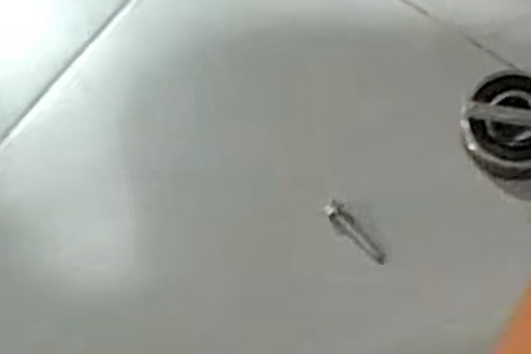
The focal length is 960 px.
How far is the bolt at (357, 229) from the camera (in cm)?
52.8
